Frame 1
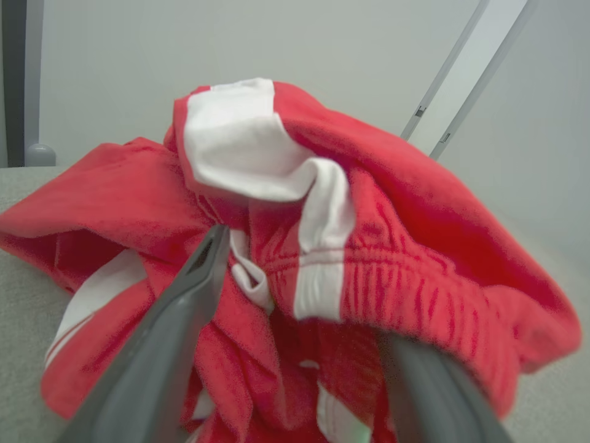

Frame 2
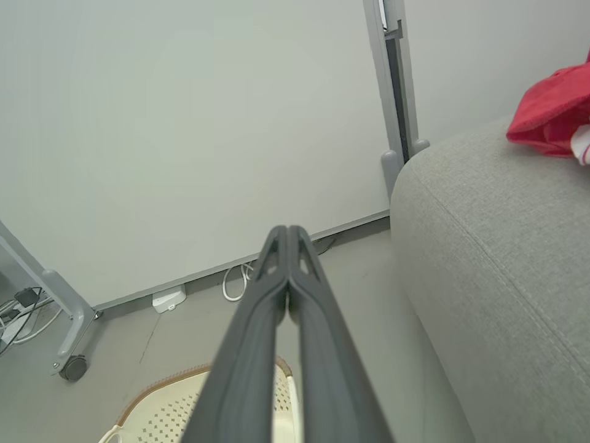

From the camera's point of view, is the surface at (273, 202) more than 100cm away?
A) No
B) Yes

A)

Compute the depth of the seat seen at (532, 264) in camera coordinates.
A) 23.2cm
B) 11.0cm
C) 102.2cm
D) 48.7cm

A)

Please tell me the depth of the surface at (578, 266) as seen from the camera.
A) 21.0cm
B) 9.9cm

A)

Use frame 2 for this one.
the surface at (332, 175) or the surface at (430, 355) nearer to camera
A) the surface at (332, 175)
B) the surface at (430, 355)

B)

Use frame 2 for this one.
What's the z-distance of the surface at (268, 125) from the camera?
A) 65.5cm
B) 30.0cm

A)

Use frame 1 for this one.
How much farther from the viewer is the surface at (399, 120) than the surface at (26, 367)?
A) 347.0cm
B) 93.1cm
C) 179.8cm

B)

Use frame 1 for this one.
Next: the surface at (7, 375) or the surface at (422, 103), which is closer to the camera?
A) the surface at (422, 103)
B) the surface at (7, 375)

B)

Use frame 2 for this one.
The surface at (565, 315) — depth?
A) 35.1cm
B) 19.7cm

B)

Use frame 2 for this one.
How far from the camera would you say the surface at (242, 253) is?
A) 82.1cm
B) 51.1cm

A)

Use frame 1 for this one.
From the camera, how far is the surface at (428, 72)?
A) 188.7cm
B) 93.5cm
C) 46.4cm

B)

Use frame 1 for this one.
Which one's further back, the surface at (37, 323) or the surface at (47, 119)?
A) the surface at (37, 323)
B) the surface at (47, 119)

B)

